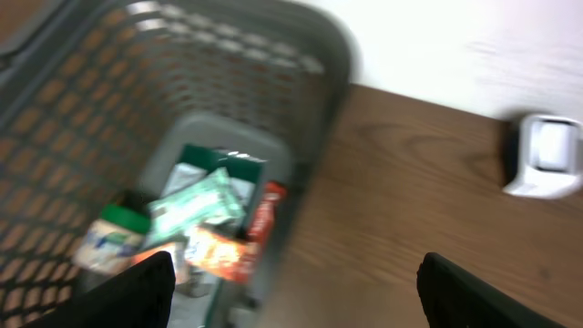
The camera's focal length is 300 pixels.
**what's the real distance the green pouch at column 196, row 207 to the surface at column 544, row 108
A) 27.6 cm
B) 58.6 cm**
B

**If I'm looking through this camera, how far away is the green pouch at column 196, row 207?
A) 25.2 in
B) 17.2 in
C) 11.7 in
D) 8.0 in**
B

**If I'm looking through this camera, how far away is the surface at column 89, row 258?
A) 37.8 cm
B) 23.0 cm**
A

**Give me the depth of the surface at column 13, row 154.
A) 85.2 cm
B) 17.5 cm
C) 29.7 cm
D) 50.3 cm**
C

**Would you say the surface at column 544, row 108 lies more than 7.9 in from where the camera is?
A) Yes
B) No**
A

